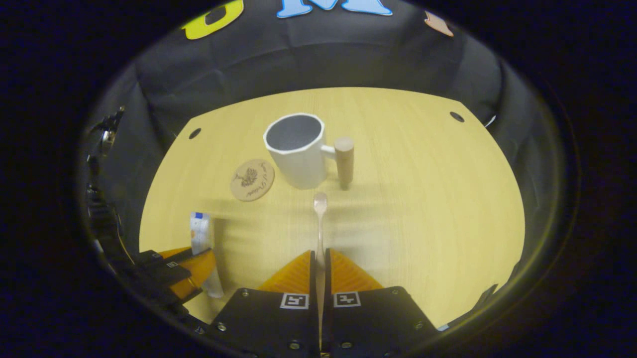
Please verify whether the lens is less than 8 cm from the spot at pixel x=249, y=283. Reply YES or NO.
NO
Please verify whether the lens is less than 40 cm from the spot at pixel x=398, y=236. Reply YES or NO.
YES
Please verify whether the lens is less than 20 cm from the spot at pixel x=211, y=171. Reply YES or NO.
NO
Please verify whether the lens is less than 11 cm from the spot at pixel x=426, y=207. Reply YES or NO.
NO
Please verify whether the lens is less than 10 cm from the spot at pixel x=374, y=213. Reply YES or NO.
NO
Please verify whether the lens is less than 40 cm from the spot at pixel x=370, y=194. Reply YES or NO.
YES
